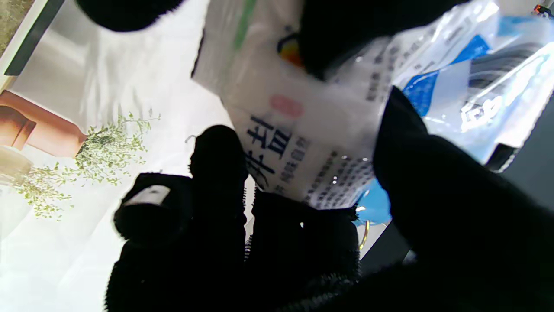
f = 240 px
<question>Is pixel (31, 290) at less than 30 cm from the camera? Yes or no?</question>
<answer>no</answer>
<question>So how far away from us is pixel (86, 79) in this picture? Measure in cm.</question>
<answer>Its depth is about 48.7 cm.</answer>
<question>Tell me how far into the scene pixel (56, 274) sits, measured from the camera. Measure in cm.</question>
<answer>It's about 59.6 cm away.</answer>
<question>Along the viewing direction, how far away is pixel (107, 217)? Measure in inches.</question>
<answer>Roughly 23.6 in.</answer>
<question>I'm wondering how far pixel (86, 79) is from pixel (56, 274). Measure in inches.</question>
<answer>Looks like 19.9 in.</answer>
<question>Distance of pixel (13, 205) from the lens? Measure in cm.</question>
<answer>Its depth is about 50.6 cm.</answer>
